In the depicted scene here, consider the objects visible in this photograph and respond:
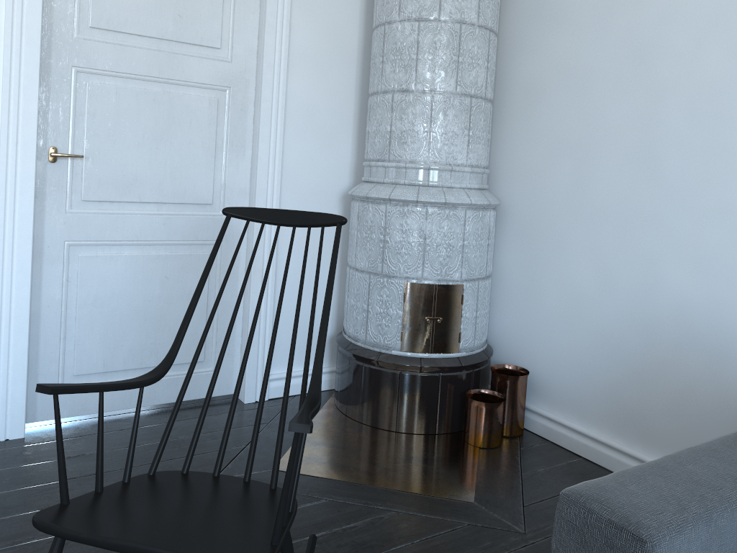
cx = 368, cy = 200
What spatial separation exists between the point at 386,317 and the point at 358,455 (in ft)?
1.92

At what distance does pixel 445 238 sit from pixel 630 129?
875mm

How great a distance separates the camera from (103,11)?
104 inches

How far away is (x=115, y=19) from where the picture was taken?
266 centimetres

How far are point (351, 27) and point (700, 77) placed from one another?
5.40ft

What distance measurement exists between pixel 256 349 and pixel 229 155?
0.93 m

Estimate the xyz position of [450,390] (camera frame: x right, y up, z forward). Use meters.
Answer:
(0.36, -0.84, 2.80)

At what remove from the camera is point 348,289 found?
120 inches

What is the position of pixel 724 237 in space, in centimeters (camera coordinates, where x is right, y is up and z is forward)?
(124, -13, 222)

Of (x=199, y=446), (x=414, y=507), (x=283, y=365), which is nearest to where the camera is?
(x=414, y=507)

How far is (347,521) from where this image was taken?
6.74 ft

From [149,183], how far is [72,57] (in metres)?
0.60

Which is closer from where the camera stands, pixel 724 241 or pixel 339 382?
pixel 724 241

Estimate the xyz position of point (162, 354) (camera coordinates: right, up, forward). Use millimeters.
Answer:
(-933, -695, 2869)

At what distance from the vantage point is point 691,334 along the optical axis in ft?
7.57

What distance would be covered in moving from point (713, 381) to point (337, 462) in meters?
1.41

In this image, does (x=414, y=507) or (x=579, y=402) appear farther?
(x=579, y=402)

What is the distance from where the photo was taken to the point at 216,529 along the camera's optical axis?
1315 mm

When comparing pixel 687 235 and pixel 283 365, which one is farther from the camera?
pixel 283 365

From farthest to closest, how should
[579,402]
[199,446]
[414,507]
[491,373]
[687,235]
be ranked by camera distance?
[491,373], [579,402], [199,446], [687,235], [414,507]

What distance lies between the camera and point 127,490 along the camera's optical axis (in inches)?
58.1

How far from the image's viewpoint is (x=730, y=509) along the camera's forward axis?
4.39 feet

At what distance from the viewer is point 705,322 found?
2.26 metres
